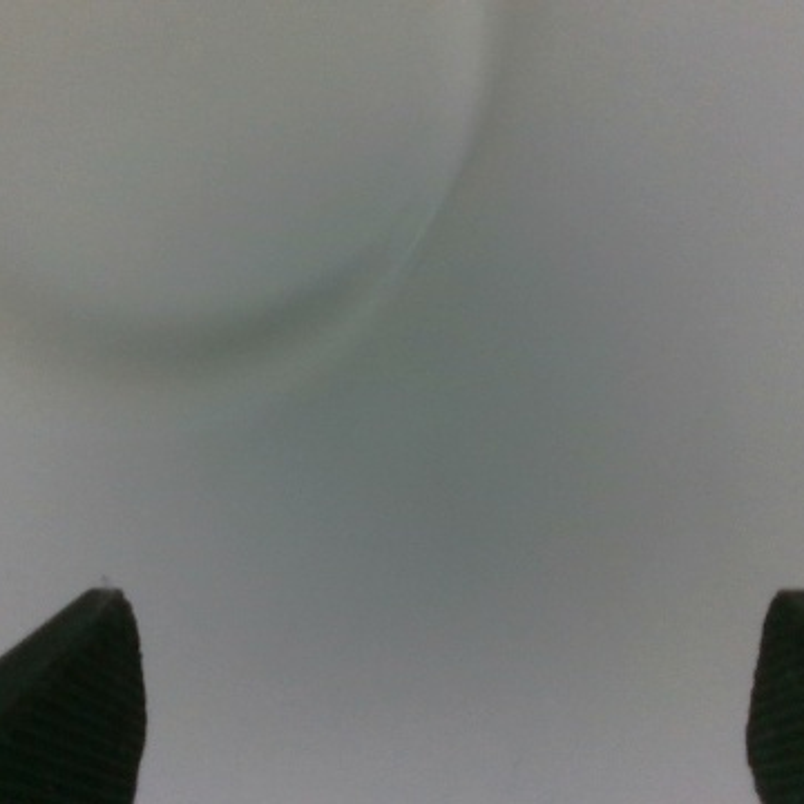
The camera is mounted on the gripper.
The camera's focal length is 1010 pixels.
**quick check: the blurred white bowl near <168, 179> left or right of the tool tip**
left

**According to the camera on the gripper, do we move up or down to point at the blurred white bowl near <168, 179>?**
up

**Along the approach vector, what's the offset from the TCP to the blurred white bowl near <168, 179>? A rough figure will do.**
approx. 8 inches

